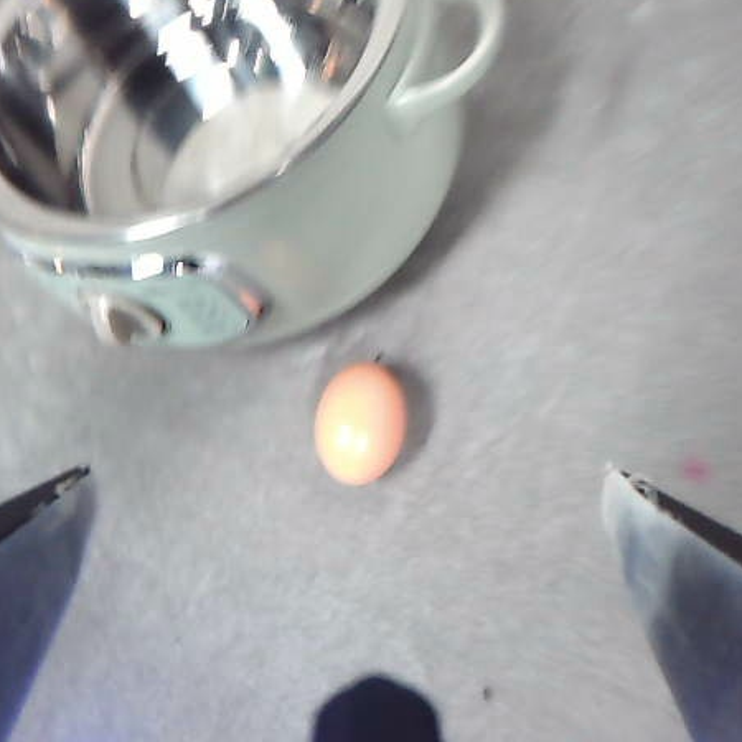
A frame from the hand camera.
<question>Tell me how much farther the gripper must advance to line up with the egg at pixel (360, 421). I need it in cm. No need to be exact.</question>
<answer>19 cm</answer>
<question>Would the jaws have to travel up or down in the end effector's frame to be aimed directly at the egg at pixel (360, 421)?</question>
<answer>down</answer>
